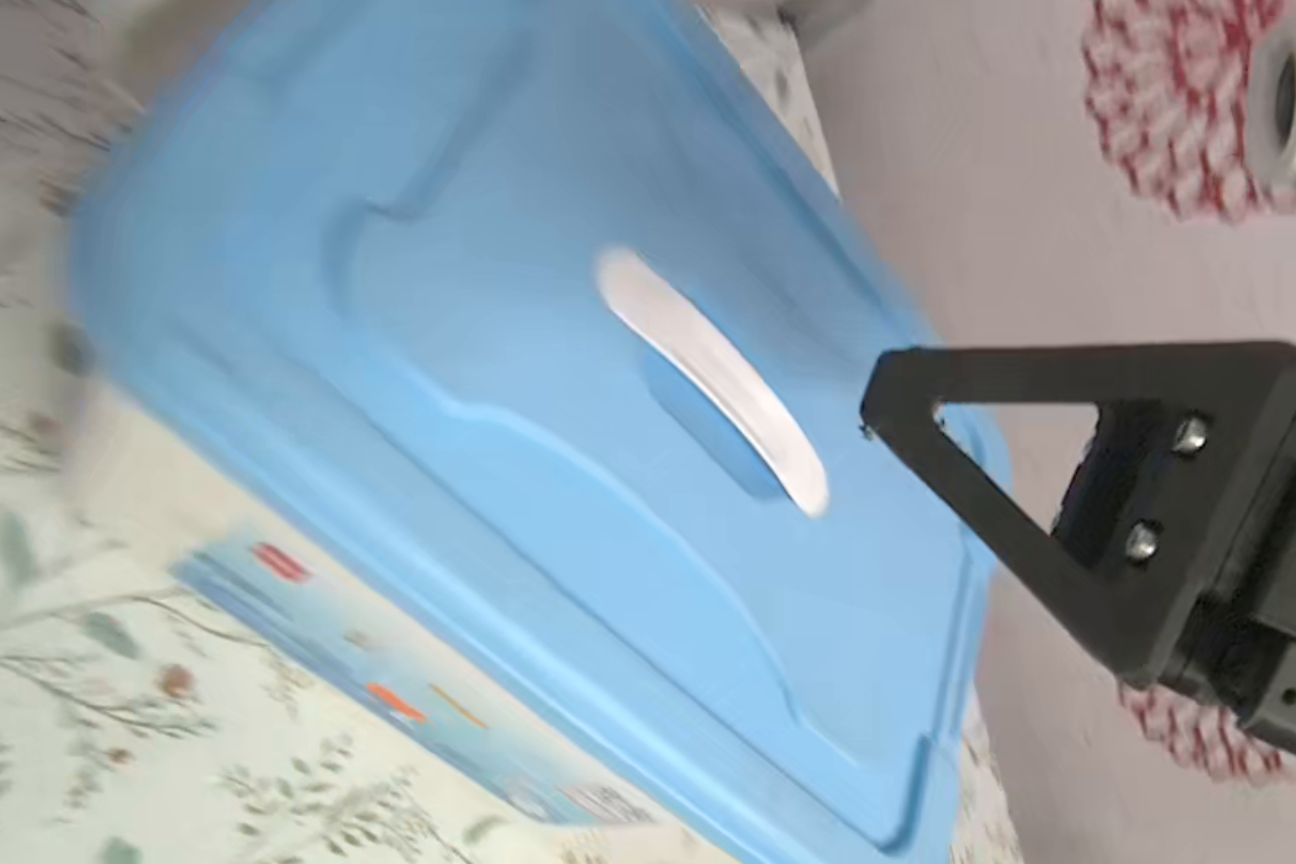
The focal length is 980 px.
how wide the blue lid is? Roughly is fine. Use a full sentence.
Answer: The span of the blue lid from edge to edge is 32 centimeters.
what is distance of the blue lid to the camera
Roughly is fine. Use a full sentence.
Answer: Relative to the camera, the blue lid sits at a depth of 26 centimeters.
